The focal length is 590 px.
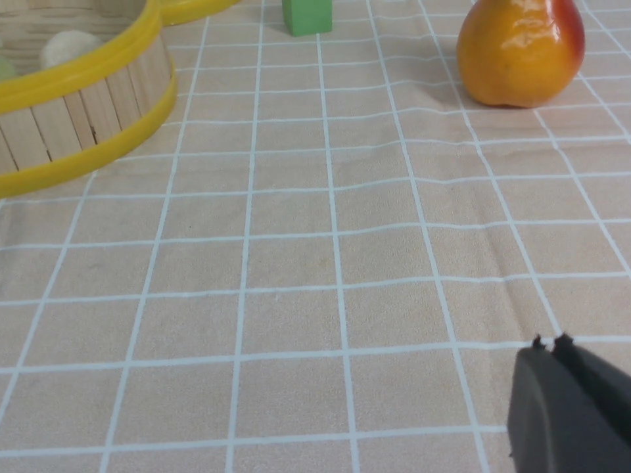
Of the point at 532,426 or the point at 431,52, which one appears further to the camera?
the point at 431,52

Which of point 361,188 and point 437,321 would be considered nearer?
point 437,321

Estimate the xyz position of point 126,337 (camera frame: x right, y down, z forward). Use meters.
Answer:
(-0.089, 0.048, 0.279)

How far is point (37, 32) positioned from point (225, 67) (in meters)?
0.146

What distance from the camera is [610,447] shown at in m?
0.080

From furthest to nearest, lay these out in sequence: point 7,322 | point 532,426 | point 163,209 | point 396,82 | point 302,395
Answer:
point 396,82 > point 163,209 > point 7,322 > point 302,395 > point 532,426

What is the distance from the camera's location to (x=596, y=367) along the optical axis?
0.322 feet

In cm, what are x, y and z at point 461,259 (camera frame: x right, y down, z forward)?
(7.6, 1.2, 31.1)

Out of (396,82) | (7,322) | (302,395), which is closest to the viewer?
(302,395)

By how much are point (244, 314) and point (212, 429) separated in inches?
2.43

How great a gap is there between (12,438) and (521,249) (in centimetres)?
25.5

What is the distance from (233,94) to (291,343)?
0.785ft

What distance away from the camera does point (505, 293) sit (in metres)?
0.293

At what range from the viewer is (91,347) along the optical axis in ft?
0.904

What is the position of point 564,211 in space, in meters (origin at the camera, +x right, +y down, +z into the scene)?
(0.140, -0.014, 0.337)

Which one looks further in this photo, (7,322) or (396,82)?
(396,82)

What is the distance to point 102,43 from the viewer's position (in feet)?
1.356

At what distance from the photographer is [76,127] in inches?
14.09

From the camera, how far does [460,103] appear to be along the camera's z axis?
1.404ft

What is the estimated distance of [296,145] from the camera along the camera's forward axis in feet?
1.300

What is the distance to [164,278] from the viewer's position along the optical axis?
1.010ft

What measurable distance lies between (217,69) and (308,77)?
74mm

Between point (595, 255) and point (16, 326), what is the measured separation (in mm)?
291
